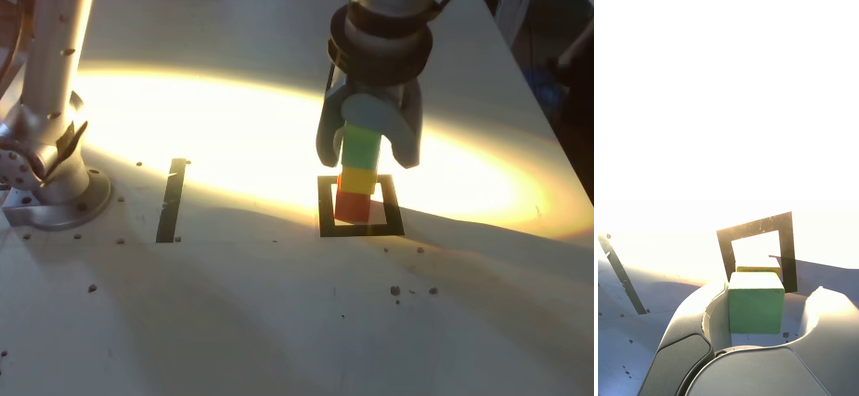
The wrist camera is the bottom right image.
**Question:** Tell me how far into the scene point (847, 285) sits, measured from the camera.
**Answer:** approx. 21.3 cm

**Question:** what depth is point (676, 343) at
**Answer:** approx. 7.0 cm

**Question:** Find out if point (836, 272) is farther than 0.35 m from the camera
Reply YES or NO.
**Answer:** NO

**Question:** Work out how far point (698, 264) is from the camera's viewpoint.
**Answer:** approx. 23.7 cm

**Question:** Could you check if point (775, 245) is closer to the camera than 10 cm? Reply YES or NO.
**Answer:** NO

